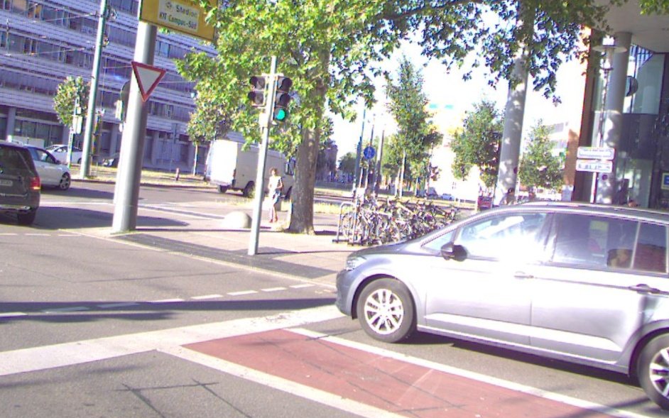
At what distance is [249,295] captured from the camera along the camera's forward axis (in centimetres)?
930

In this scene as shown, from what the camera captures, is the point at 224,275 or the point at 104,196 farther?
the point at 104,196

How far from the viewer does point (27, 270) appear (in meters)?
9.07

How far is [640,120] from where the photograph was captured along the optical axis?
38.4 m

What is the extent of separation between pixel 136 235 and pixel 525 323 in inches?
378

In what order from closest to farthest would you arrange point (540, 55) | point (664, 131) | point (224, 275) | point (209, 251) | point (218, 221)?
1. point (224, 275)
2. point (209, 251)
3. point (218, 221)
4. point (540, 55)
5. point (664, 131)

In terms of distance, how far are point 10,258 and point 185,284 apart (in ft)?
8.24

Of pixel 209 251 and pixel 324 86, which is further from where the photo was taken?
pixel 324 86

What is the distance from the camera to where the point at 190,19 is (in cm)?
1484

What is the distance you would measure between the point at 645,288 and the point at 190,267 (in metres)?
7.14

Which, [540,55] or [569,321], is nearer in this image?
[569,321]

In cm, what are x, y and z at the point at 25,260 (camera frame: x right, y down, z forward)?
(-435, 69, 986)

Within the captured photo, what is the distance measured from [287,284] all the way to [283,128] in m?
5.79

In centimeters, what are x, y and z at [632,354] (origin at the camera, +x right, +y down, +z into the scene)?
(260, 122, 618)

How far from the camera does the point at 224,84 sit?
51.1ft

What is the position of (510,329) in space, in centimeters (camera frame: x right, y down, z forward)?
(167, 110, 666)

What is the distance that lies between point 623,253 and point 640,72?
3728cm

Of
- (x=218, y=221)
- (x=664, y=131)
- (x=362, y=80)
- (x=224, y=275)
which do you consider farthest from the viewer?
(x=664, y=131)

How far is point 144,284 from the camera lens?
363 inches

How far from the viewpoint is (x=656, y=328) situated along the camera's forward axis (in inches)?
238

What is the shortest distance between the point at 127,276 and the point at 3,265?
1.59 meters

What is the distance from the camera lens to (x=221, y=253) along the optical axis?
12.9 meters

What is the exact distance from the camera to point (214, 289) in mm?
9354
